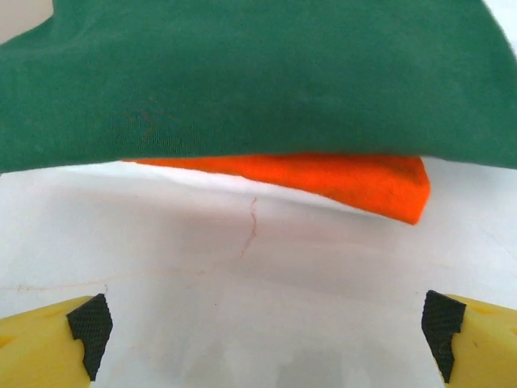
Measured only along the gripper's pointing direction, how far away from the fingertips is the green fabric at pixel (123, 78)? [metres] about 0.074 m
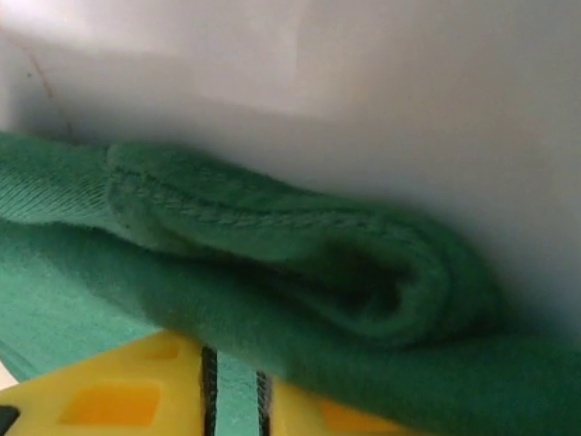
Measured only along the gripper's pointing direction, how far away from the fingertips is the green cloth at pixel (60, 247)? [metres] about 0.016 m
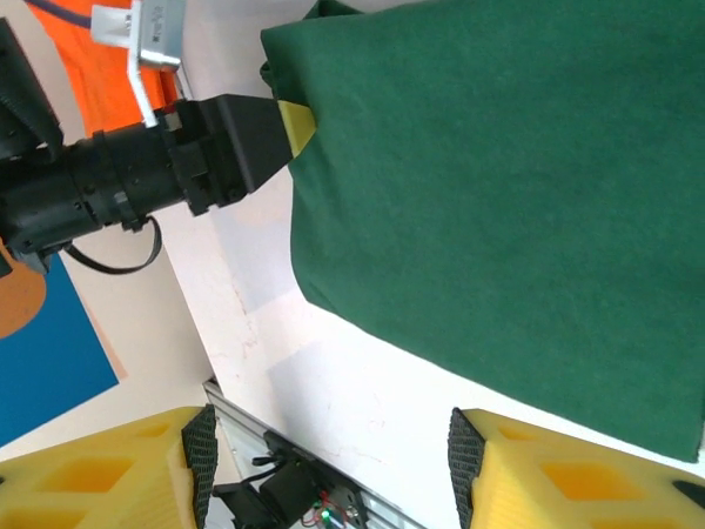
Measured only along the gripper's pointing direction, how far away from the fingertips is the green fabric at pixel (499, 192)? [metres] about 0.156 m
